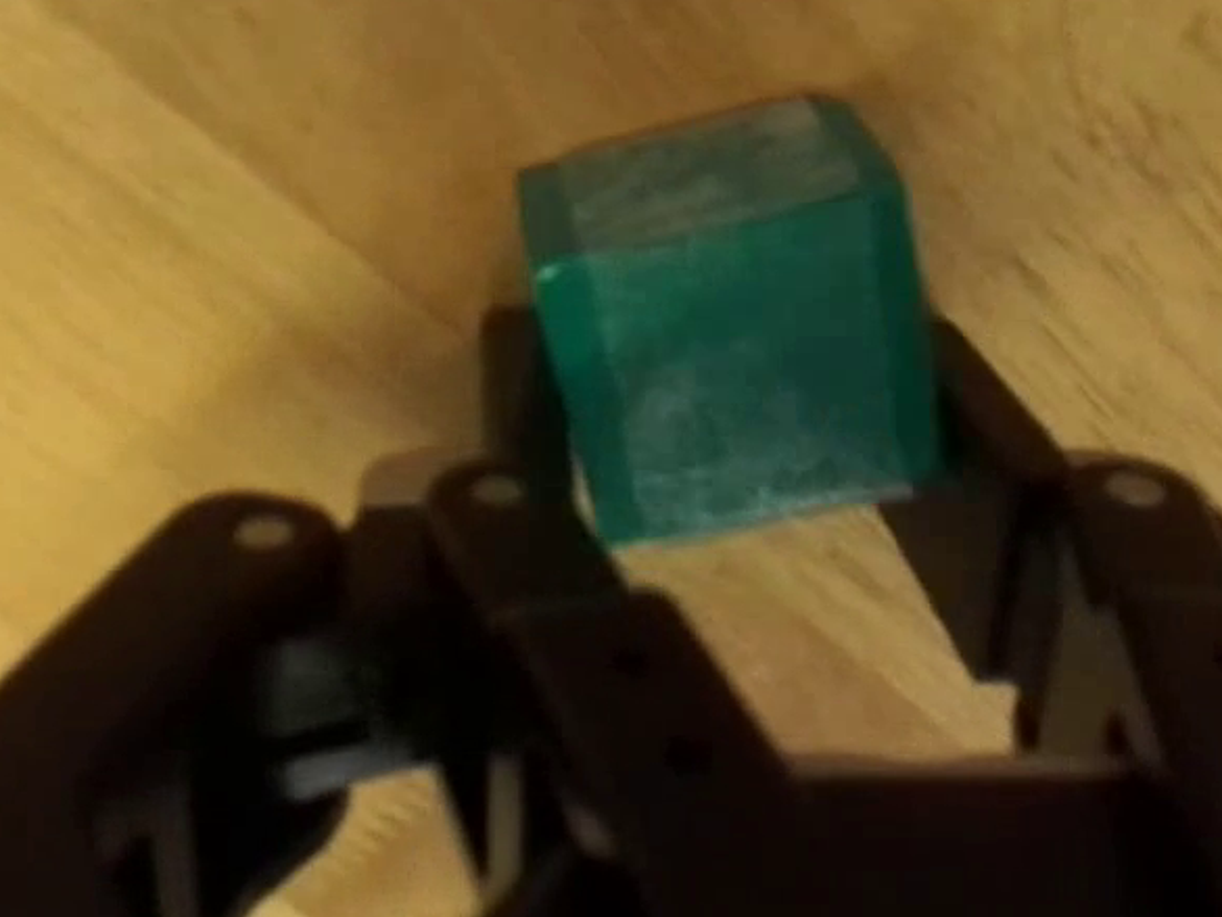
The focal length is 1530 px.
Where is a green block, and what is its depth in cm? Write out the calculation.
Pixel: (753, 349)
Opposite edges: (694, 122), (774, 521)
Size in the image = sqrt((774 - 694)^2 + (521 - 122)^2) = 407 px
Real size: about 4.1 cm
Distance from the camera = focal length * real size / size in the image = 1530 * 4.1 / 407 = 15.4 cm
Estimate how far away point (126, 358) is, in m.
0.172
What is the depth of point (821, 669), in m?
0.194
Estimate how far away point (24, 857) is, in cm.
8.5
